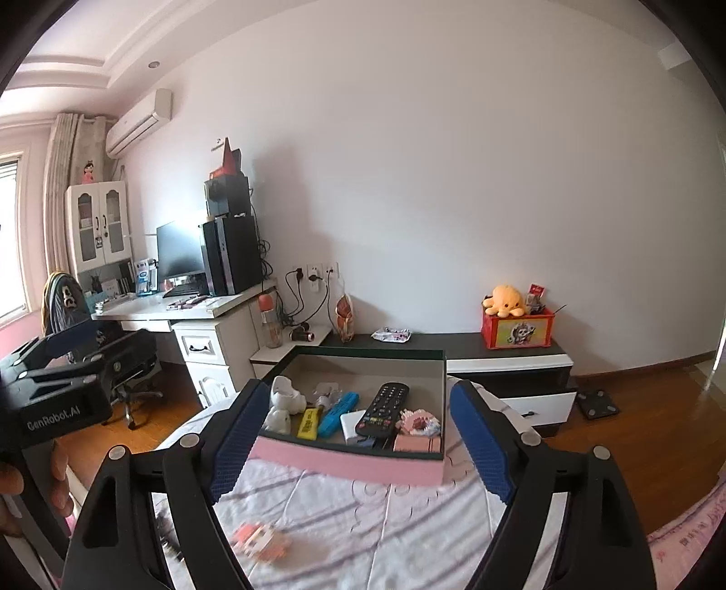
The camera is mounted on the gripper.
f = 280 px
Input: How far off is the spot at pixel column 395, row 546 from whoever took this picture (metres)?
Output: Its depth is about 0.193 metres.
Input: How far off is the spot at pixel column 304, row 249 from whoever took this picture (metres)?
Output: Its depth is about 1.422 metres.
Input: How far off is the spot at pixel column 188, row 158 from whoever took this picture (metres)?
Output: Its depth is about 1.412 metres.
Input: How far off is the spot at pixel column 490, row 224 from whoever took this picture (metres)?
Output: Its depth is about 1.181 metres.
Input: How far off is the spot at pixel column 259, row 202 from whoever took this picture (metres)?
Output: Its depth is about 1.399 metres.
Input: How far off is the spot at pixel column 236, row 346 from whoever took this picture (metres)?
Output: Its depth is about 1.159 metres.
